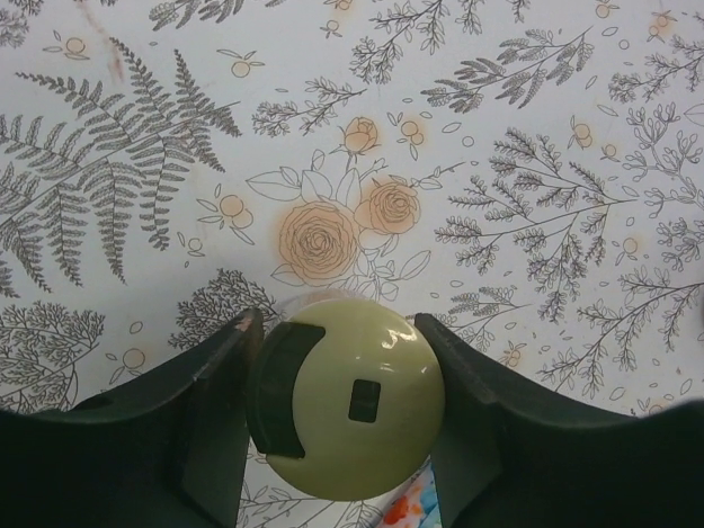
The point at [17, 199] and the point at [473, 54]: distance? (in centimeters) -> 23.1
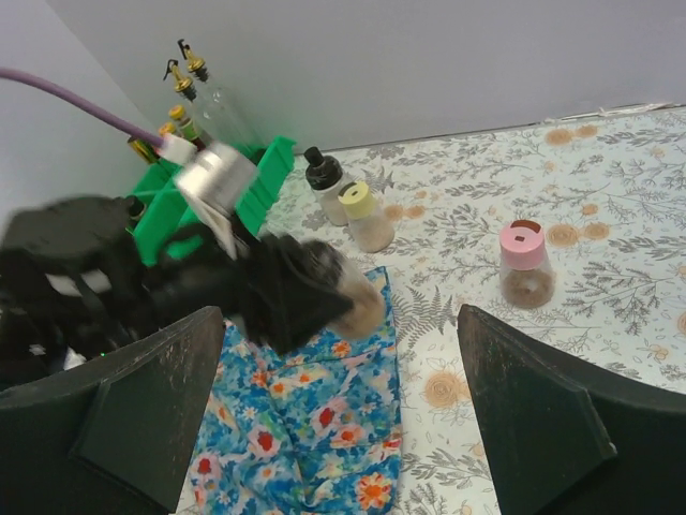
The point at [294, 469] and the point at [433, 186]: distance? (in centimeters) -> 48.1
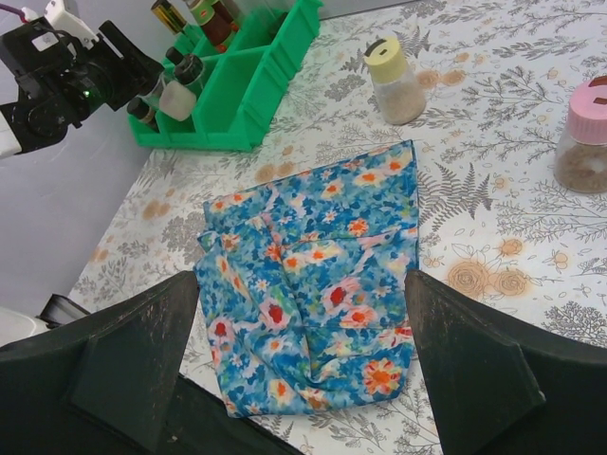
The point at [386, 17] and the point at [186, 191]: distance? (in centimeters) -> 48.7
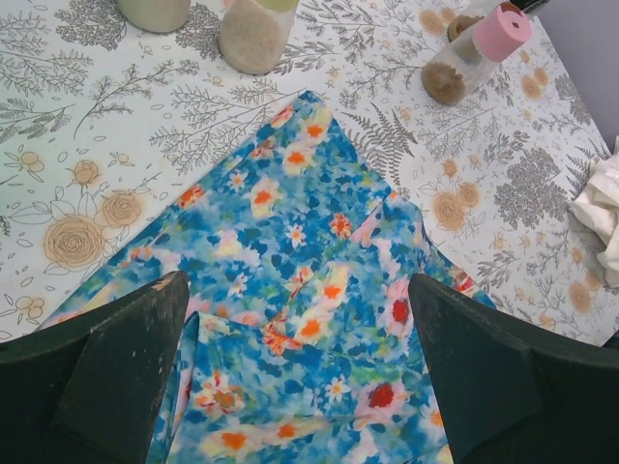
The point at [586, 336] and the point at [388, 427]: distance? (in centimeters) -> 32.6
